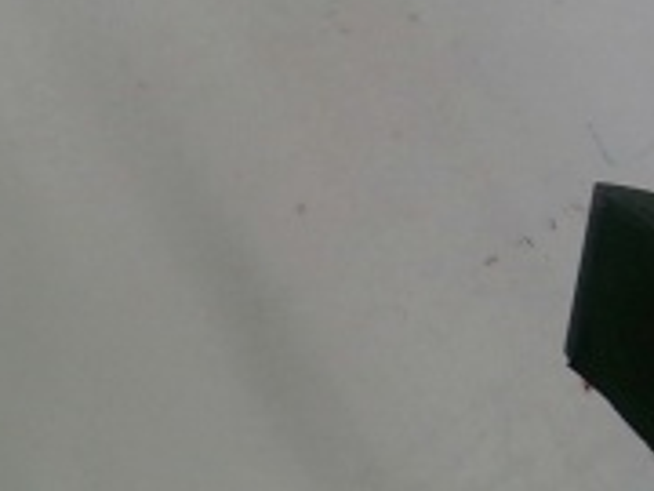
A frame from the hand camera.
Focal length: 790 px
- the surface at (x=615, y=329) distance from viewpoint: 9.9 cm.
- depth to the surface at (x=30, y=412): 22.6 cm.
- the surface at (x=615, y=329)–the surface at (x=354, y=223) distance: 14.4 cm.
- the surface at (x=448, y=125) camera depth: 24.4 cm.
- true distance the surface at (x=448, y=125) to the surface at (x=30, y=412): 15.0 cm.
- sensor-to-surface at (x=187, y=292) distance: 23.2 cm.
- the surface at (x=354, y=223) distance from lens: 24.1 cm.
